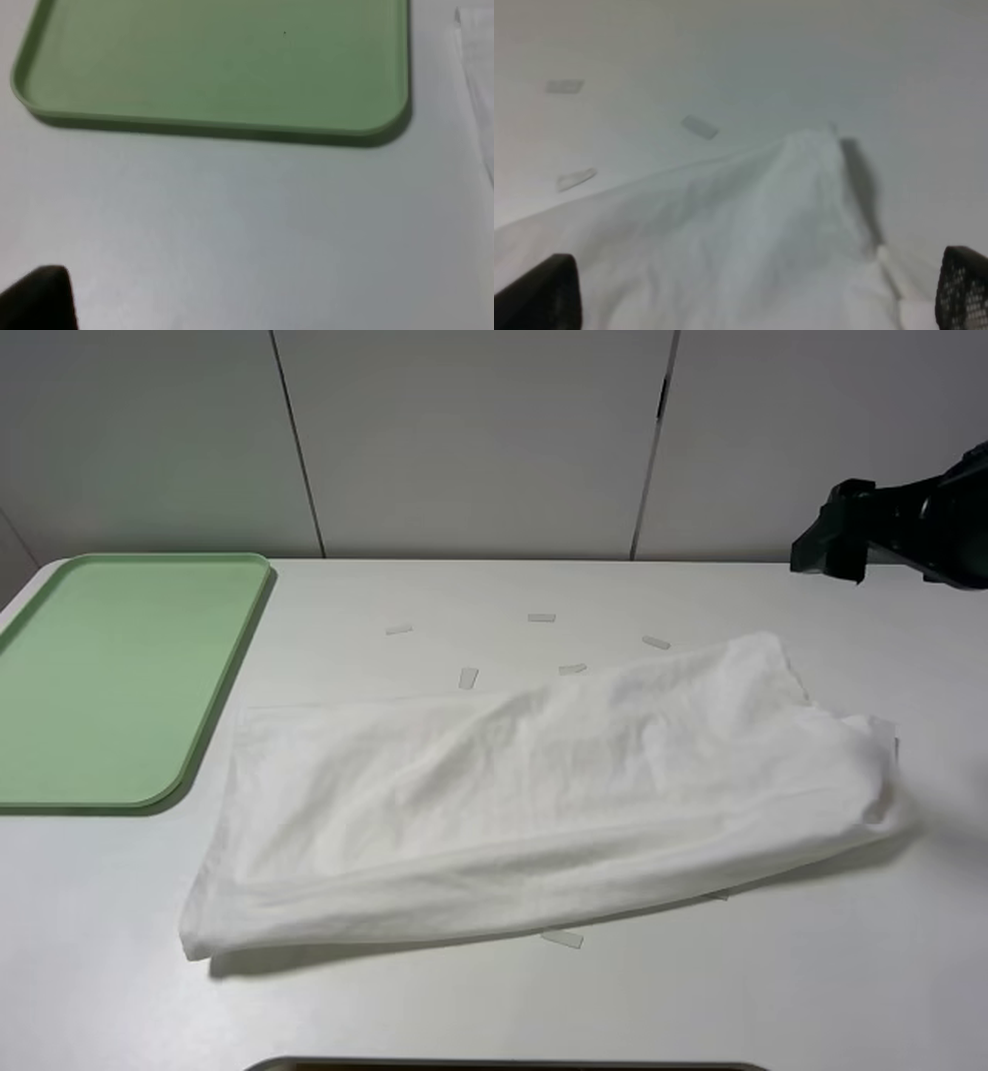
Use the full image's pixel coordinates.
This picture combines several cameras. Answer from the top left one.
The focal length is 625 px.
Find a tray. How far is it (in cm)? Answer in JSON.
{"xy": [226, 11], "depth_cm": 40.6}
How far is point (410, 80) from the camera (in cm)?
38.2
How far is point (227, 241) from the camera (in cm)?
33.3
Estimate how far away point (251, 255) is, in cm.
32.8
